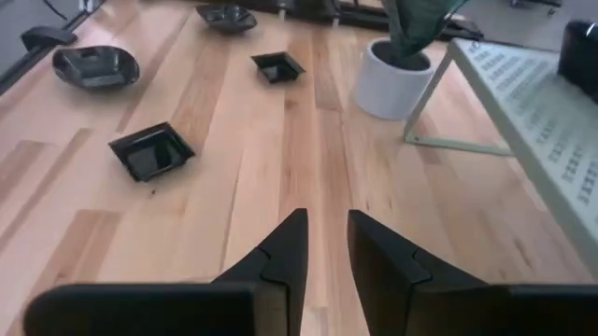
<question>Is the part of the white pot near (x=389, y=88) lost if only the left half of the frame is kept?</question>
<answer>yes</answer>
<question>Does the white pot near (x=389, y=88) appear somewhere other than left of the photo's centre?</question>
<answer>yes</answer>
